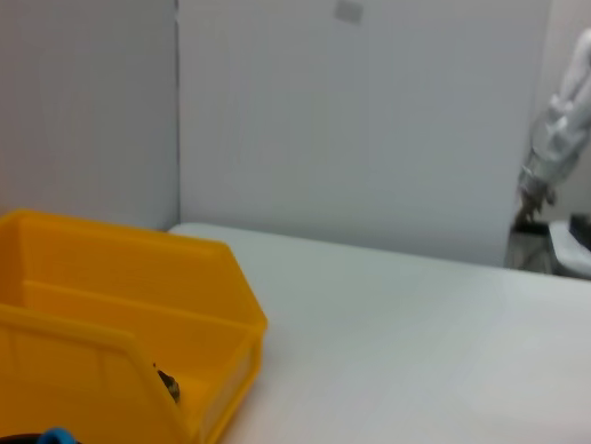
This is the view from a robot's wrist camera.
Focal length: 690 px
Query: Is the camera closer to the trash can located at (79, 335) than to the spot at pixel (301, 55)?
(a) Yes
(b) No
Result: a
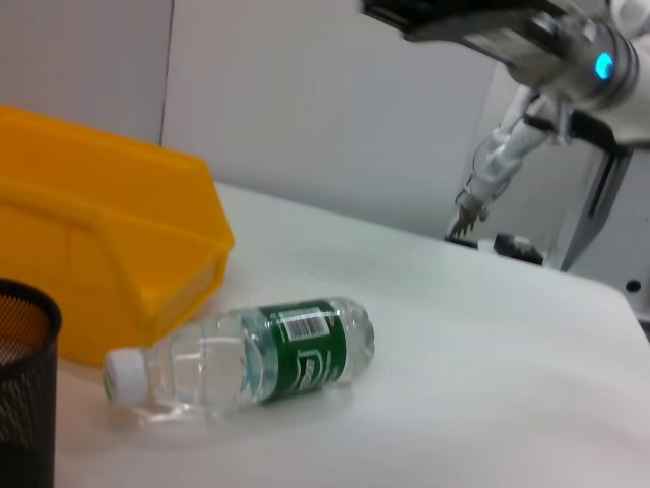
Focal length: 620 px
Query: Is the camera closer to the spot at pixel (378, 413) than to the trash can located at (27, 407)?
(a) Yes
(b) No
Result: b
